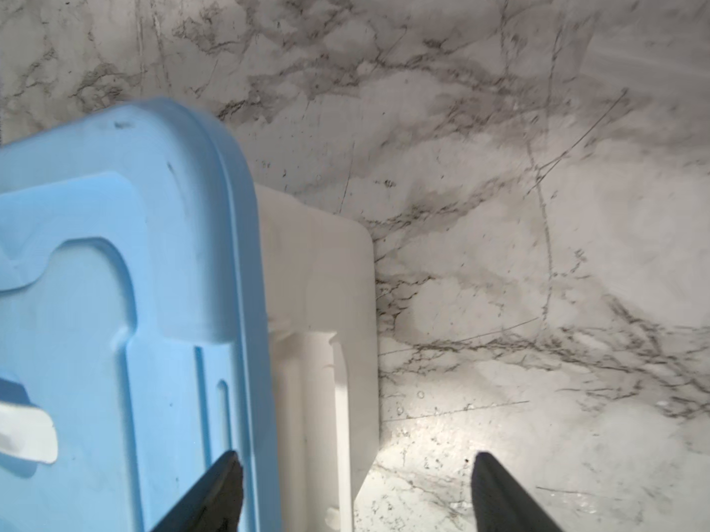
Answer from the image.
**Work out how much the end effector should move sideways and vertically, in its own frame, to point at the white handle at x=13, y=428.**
left by 0.165 m; down by 0.046 m

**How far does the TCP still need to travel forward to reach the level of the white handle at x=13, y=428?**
~0.055 m

